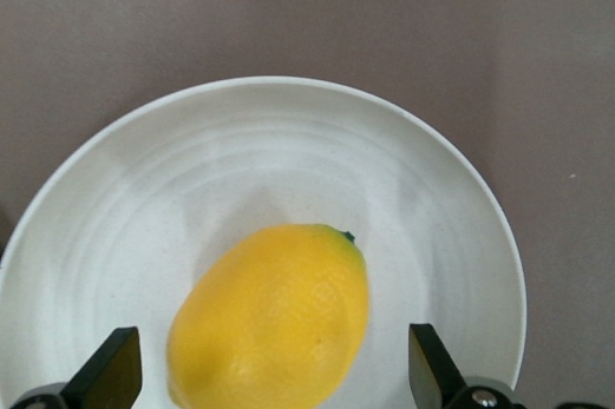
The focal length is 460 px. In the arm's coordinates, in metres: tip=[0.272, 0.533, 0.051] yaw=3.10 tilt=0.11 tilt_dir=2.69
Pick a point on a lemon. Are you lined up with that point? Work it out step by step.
Lemon: pixel (267, 335)
Where the gripper would land: (275, 332)
Error right in the picture ≈ -0.003 m
Error up in the picture ≈ 0.006 m
Picture right, in the arm's axes = (cos(yaw), sin(yaw)) = (cos(3.10), sin(3.10)) = (-0.999, 0.042)
Picture up, in the arm's axes = (-sin(yaw), cos(yaw)) = (-0.042, -0.999)
Move = error right · picture right + error up · picture up = -0.003 · (-0.999, 0.042) + 0.006 · (-0.042, -0.999) = (0.003, -0.006) m
Goal = tip + move = (0.272, 0.533) + (0.003, -0.006) = (0.275, 0.527) m
Distance to move = √(0.003² + (-0.006)²) = 0.007 m
Lined up (within 0.02 m)? 0.007 < 0.02, so yes
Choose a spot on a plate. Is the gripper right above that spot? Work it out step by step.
Plate: pixel (222, 159)
Where the gripper would land: (275, 332)
Error right in the picture ≈ -0.018 m
Error up in the picture ≈ 0.058 m
Picture right, in the arm's axes = (cos(yaw), sin(yaw)) = (cos(3.10), sin(3.10)) = (-0.999, 0.042)
Picture up, in the arm's axes = (-sin(yaw), cos(yaw)) = (-0.042, -0.999)
Move = error right · picture right + error up · picture up = -0.018 · (-0.999, 0.042) + 0.058 · (-0.042, -0.999) = (0.016, -0.059) m
Goal = tip + move = (0.272, 0.533) + (0.016, -0.059) = (0.288, 0.474) m
Distance to move = √(0.016² + (-0.059)²) = 0.061 m
Lined up (within 0.02 m)? 0.061 ≥ 0.02, so no
